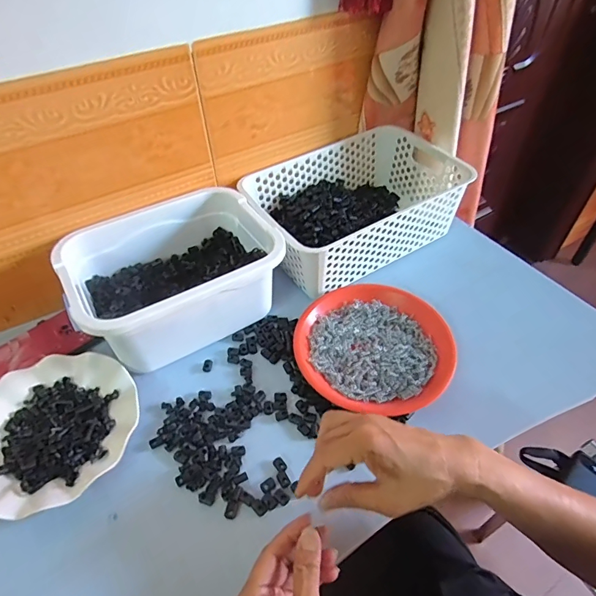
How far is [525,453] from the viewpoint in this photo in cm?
80.7

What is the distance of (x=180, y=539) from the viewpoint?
395mm

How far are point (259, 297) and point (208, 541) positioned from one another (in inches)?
11.20

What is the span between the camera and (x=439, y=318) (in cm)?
53.1

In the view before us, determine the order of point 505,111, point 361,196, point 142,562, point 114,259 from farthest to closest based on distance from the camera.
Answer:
1. point 505,111
2. point 361,196
3. point 114,259
4. point 142,562

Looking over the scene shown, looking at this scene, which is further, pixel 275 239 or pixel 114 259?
pixel 114 259

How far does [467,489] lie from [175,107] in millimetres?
510

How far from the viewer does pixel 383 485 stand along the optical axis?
13.22 inches

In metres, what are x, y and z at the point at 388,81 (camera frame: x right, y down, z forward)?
(0.133, -0.320, 0.613)

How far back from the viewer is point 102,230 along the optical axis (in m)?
0.534

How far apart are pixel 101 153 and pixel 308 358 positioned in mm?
351

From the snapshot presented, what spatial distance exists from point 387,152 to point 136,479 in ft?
2.041

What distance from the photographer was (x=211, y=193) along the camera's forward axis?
582 mm

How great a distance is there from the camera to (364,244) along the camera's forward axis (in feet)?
1.827

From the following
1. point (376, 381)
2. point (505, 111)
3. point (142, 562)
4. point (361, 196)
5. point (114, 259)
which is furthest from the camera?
point (505, 111)

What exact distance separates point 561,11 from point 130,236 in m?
1.116

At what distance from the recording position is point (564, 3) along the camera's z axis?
0.962m

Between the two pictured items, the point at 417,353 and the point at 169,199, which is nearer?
the point at 417,353

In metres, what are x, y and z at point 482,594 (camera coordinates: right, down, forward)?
(0.223, 0.358, 0.501)

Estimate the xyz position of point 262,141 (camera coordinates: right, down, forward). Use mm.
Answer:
(-52, -228, 605)

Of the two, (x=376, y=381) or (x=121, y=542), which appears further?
(x=376, y=381)

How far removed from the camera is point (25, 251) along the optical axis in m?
0.524

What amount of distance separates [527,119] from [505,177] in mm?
193
